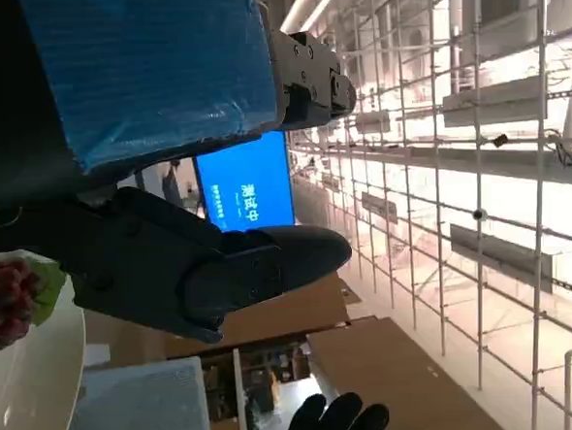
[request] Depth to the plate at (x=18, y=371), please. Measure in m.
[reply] Approximately 0.377 m
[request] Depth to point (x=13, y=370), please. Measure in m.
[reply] Approximately 0.370 m
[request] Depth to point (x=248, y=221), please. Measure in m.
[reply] Approximately 1.617 m
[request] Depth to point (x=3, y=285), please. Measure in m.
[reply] Approximately 0.342 m
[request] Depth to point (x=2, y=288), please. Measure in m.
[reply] Approximately 0.341 m
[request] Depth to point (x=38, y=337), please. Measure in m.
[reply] Approximately 0.407 m
